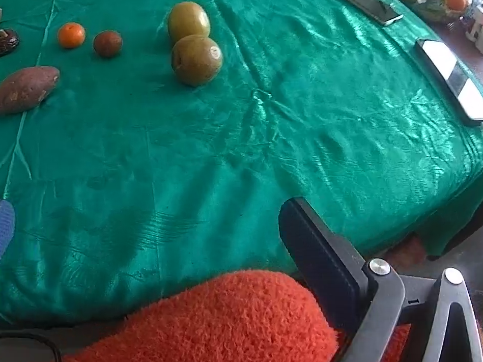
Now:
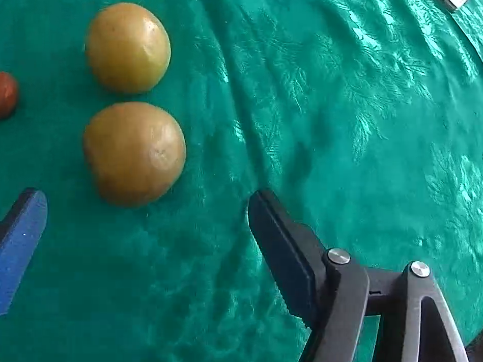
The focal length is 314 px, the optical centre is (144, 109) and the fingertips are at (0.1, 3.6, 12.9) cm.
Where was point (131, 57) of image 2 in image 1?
[195, 22]
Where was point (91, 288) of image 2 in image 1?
[171, 127]
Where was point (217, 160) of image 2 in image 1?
[235, 76]
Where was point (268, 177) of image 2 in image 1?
[263, 82]
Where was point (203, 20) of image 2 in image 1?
[223, 23]
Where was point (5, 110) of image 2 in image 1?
[116, 50]
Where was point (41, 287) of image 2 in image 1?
[138, 132]
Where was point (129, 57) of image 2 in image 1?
[194, 21]
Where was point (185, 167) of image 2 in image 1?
[219, 77]
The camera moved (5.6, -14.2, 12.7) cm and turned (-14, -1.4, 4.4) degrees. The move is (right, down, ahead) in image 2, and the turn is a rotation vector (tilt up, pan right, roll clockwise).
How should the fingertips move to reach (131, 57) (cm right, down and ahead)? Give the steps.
Match in image 1: (195, 22)
Lens distortion: small
Without the rotation = (195, 22) rotated by (14, 1.4, -4.4) degrees = (198, -74)
Parallax in y = -74 − 57 = -131 px
Pixels from centre = -74 − 109 = -183 px
Depth = (focal length × move down − pixels from centre × move ahead) ÷ parallax = (314 × (-14.2) − (-183) × 12.7) ÷ (-131) = (-4458.8 − (-2324.1)) ÷ (-131) = -2134.7 ÷ (-131) = 16.3 cm
Right of the camera = (x − centre x) × depth ÷ focal length = (131 − 144) × 16.3 ÷ 314 = -0.7 cm
Down from the camera = (y − centre y) × depth ÷ focal length = (57 − 109) × 16.3 ÷ 314 = -2.7 cm
From the fingertips = (right, down, depth) − fingertips = (-0.7, -2.7, 16.3) − (0.1, 3.6, 12.9) = (-0.8, -6.3, 3.4) cm
Between the fingers? no
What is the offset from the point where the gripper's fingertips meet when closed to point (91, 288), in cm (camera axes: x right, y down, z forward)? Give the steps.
Match in image 1: (171, 127)
Lens distortion: too large to triangulate
Depth ≈ 13.9 cm
Right of the camera ≈ -2.7 cm
Down from the camera ≈ 9.1 cm
From the fingertips = (right, down, depth) − fingertips = (-2.7, 9.1, 13.9) − (0.1, 3.6, 12.9) = (-2.8, 5.5, 1.0) cm
Between the fingers? no
